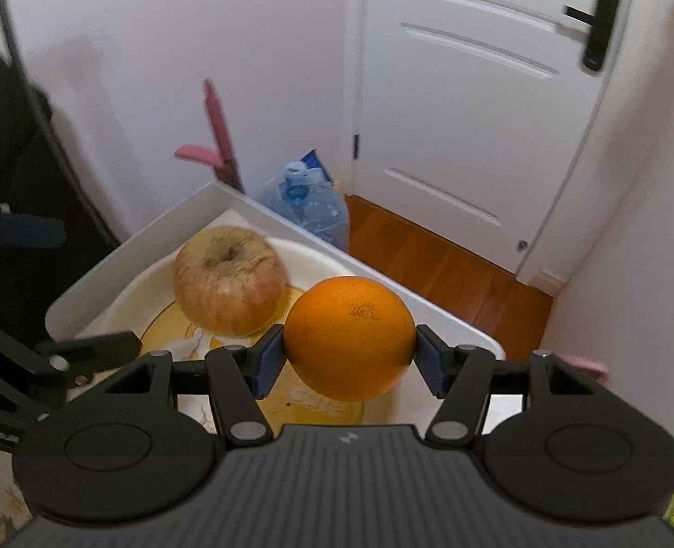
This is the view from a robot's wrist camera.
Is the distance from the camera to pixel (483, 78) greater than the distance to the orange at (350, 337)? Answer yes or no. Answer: Yes.
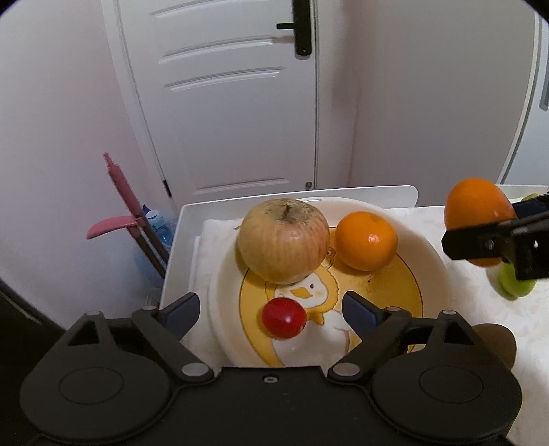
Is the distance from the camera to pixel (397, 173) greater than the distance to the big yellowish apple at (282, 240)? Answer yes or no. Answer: Yes.
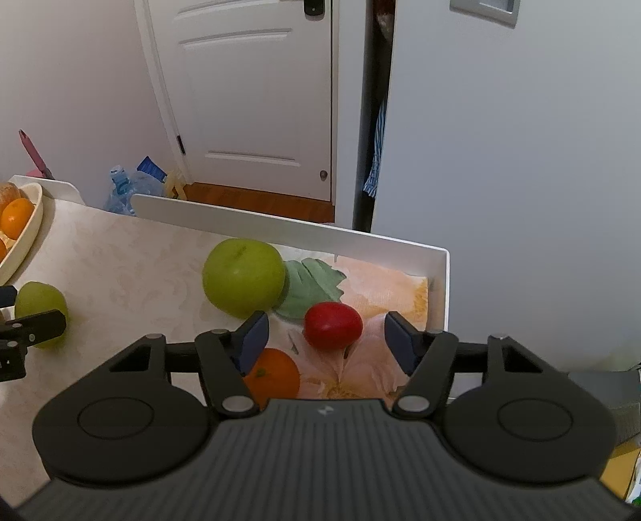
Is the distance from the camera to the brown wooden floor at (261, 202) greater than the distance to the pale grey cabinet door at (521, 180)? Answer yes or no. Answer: Yes.
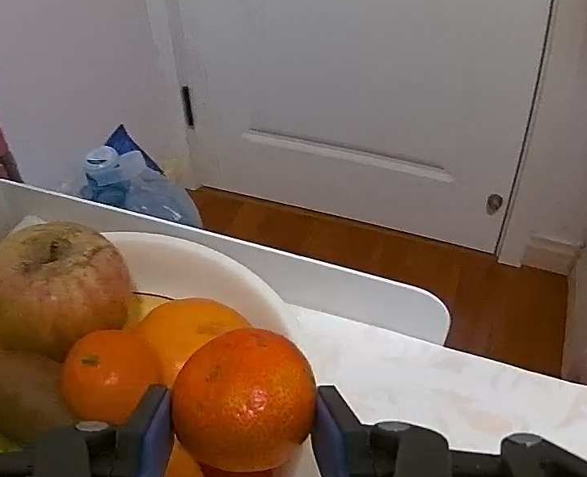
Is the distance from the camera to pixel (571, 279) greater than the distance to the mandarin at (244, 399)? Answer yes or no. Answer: Yes.
